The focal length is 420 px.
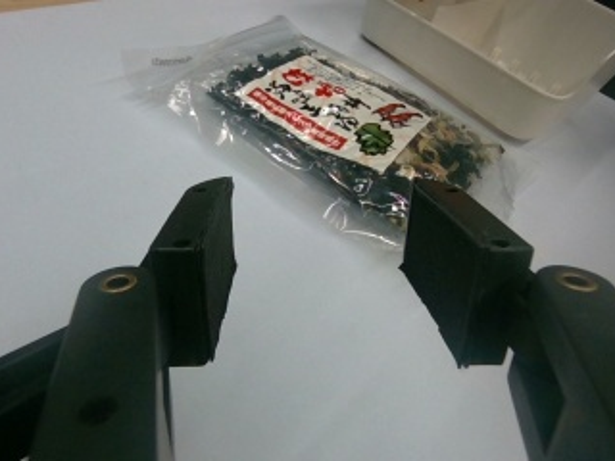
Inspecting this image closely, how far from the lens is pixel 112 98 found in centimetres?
28.8

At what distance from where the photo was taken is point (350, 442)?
0.182m

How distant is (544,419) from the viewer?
70mm

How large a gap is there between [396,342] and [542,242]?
0.156 meters

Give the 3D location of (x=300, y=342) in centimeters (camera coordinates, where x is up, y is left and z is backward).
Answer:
(-5.6, 0.4, -20.6)

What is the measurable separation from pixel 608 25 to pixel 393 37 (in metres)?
0.200

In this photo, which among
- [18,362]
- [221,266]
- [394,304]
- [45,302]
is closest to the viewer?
[18,362]

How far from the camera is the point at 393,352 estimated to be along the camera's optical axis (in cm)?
21.6

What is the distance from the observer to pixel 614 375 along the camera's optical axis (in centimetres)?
5.6

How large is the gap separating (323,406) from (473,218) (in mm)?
132

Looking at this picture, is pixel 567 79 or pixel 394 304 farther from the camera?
pixel 567 79

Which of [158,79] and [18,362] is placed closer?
[18,362]

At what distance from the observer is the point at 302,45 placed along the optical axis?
0.379m

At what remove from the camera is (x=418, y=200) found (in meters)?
0.106

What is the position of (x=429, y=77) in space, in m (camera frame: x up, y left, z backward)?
(0.148, -0.118, -0.408)

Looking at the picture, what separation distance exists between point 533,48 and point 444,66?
0.449ft

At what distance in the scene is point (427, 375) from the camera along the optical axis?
213 mm
